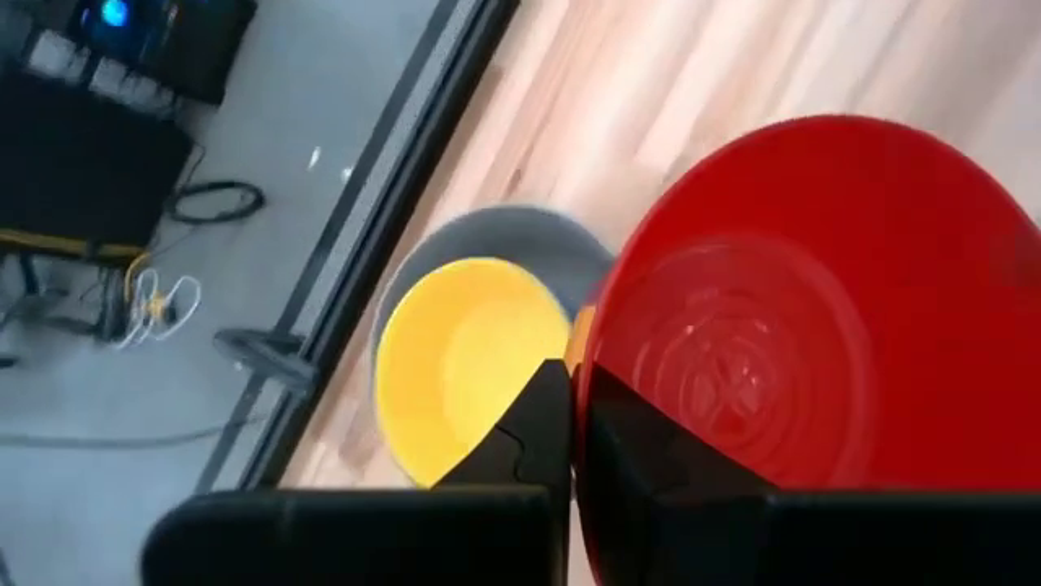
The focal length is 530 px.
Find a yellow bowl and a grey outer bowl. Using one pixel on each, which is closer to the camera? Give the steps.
Yellow bowl: at (479, 324), depth ≈ 31.3 cm
Grey outer bowl: at (522, 235), depth ≈ 27.6 cm
Comparison: 27.6 < 31.3
Answer: grey outer bowl
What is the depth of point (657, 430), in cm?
7.3
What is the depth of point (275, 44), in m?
1.973
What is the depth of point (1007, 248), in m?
0.113
